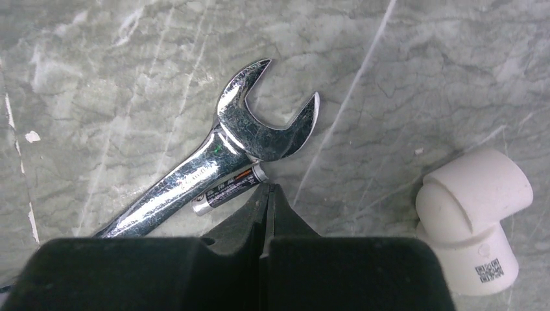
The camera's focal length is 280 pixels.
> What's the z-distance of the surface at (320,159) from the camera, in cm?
15.0 cm
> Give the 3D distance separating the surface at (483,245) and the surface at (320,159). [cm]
8.3 cm
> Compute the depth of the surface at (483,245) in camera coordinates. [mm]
124 mm
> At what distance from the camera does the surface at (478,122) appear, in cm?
14.7 cm
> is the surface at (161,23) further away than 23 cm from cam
No
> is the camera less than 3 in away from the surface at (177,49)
No
